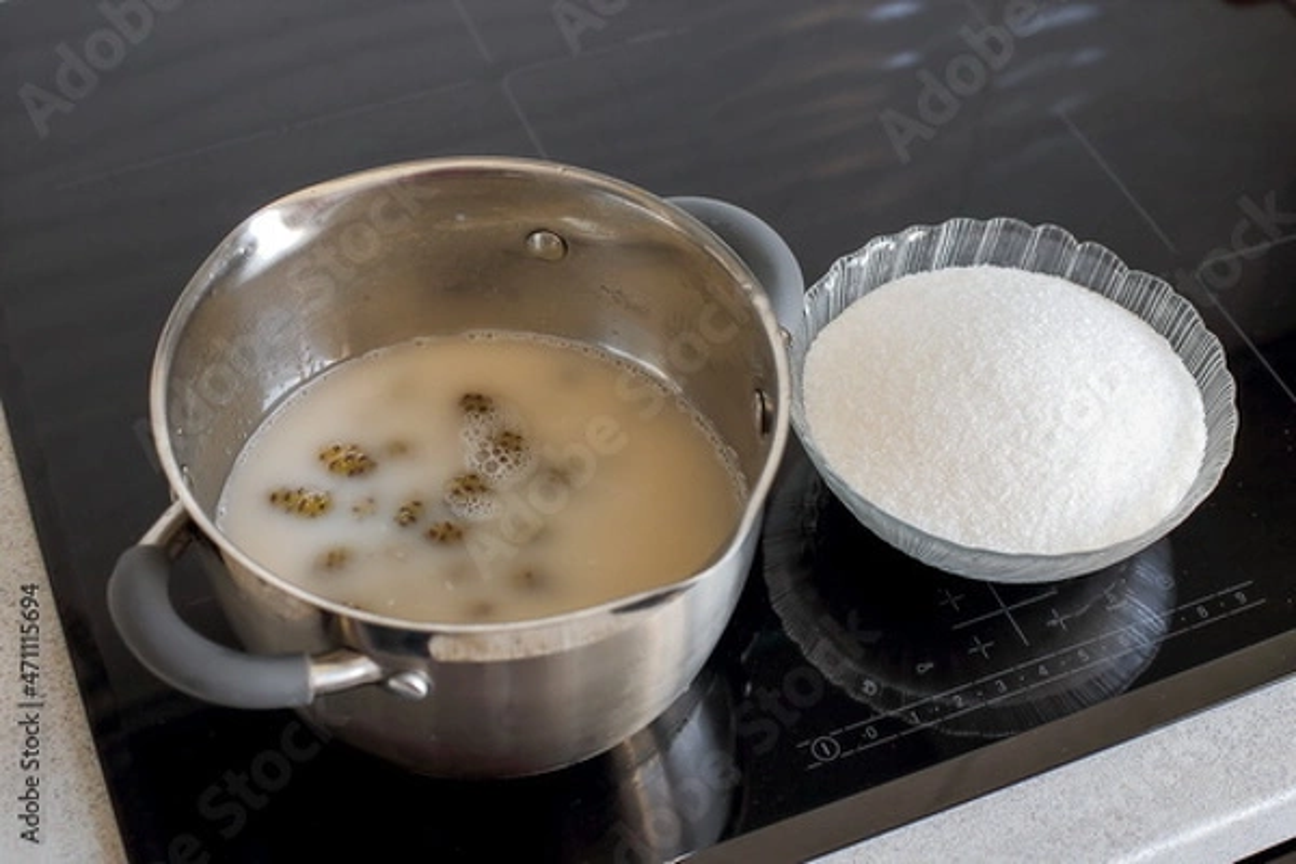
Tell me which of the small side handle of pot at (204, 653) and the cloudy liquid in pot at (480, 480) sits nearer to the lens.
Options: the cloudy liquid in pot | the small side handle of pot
the small side handle of pot
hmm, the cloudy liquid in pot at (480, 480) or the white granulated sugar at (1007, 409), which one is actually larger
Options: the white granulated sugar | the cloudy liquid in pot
the cloudy liquid in pot
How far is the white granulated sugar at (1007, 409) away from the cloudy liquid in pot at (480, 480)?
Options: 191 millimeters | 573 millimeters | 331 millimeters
191 millimeters
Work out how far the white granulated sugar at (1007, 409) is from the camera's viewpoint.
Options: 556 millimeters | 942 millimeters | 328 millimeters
942 millimeters
